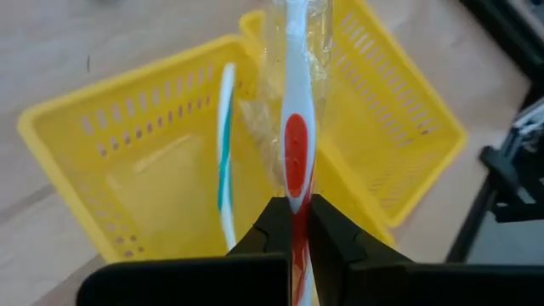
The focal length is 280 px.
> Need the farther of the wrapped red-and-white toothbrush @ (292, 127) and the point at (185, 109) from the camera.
the point at (185, 109)
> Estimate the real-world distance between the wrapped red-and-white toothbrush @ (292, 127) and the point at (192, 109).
11.4 centimeters
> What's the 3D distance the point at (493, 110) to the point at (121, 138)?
42.8 centimeters
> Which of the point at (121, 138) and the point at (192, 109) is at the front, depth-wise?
the point at (121, 138)
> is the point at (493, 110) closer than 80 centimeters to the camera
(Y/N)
Y
